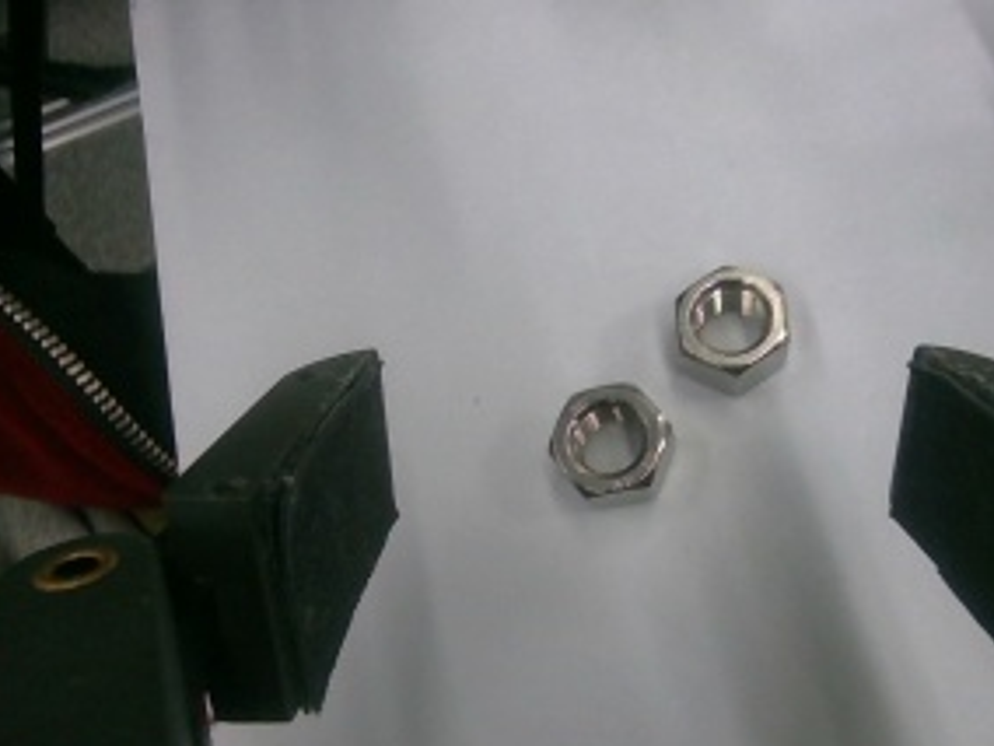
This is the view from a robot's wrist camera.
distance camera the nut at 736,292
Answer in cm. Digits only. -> 14.7
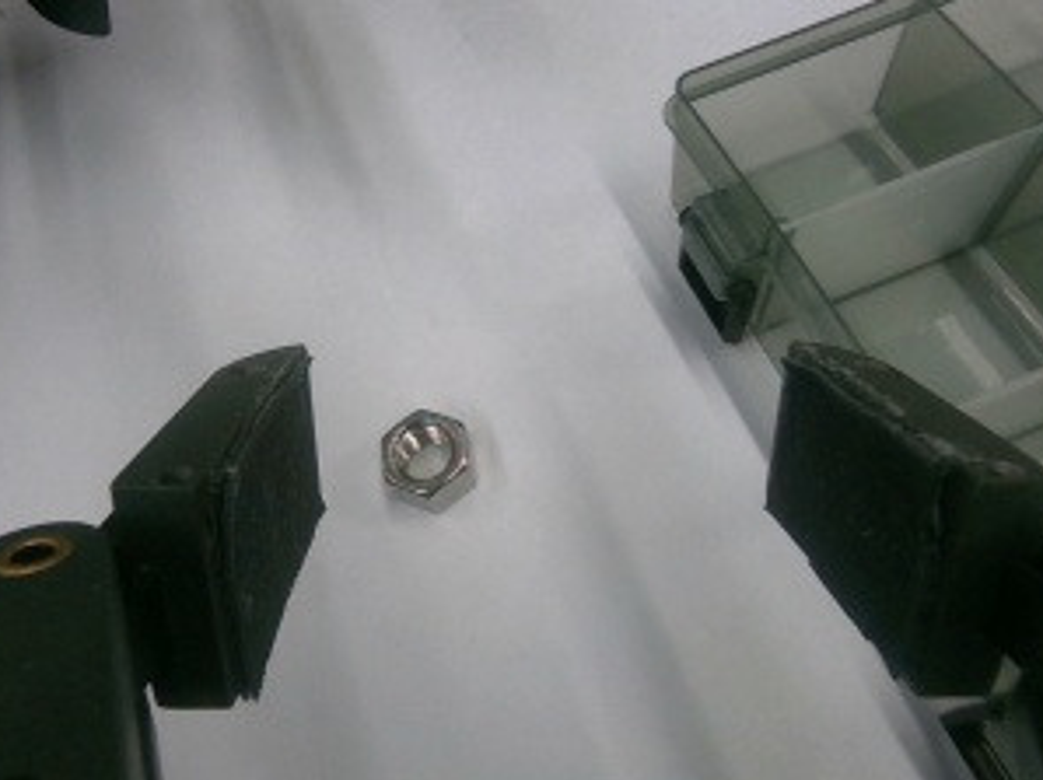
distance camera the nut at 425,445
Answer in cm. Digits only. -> 18.7
